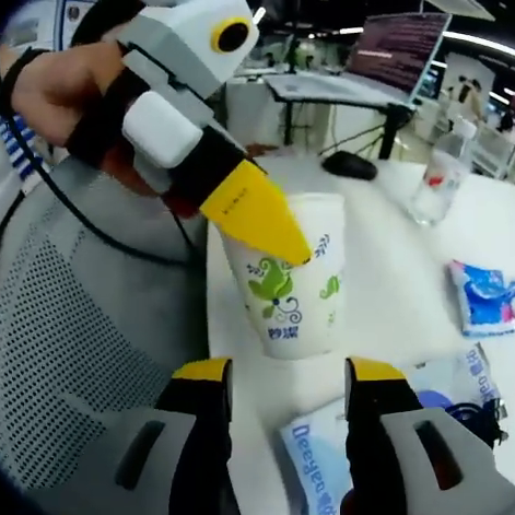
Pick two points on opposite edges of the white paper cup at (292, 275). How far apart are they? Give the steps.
True size ≈ 5.2 cm
Opposite edges: (236, 277), (341, 275)
Apparent size = √((341 − 236)² + (277 − 275)²) = 105 px
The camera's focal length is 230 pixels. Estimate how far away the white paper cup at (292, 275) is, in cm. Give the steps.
Depth = focal length × true size / apparent size = 230 × 5.2 / 105 = 11.4 cm
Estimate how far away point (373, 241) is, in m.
0.273
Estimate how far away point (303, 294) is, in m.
0.106
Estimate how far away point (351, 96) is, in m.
0.304
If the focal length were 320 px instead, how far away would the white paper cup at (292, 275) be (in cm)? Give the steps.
Depth = focal length × true size / apparent size = 320 × 5.2 / 105 = 15.8 cm
